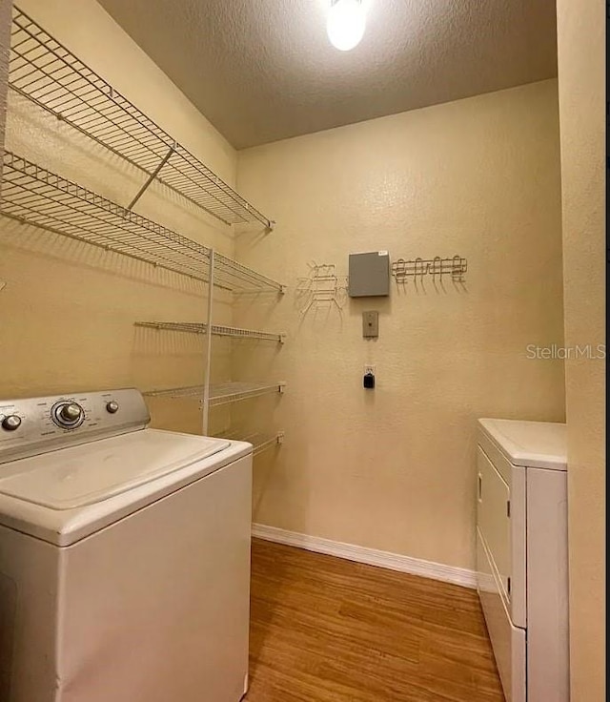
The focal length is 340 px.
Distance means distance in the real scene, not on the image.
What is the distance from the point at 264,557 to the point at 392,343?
1.46 meters

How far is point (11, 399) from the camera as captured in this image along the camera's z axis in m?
0.97

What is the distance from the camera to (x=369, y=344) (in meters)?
2.01

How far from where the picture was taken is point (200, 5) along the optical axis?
139cm

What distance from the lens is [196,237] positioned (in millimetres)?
1973

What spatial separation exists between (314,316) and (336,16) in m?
1.34

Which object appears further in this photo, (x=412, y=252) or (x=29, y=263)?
(x=412, y=252)

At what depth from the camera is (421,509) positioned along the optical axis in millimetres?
1896

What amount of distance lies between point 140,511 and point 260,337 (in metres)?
1.45

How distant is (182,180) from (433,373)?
5.59 feet

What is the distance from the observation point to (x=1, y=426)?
912mm

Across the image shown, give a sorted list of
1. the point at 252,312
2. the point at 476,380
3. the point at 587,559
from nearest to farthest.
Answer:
the point at 587,559, the point at 476,380, the point at 252,312

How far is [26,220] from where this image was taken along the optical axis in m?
1.16

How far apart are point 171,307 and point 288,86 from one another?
4.32 ft

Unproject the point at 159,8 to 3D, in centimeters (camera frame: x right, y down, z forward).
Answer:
(-60, -141, 141)

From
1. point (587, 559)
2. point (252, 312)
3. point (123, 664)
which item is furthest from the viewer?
point (252, 312)

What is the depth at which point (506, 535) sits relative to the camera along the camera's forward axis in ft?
3.76

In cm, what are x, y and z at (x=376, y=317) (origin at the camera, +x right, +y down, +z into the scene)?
(42, -20, 199)

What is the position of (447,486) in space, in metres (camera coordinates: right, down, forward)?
(0.77, 0.74, 1.85)

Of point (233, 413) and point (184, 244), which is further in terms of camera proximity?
point (233, 413)

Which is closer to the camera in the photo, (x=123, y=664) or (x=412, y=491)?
(x=123, y=664)

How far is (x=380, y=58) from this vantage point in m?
1.62

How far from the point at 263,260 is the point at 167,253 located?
68 centimetres
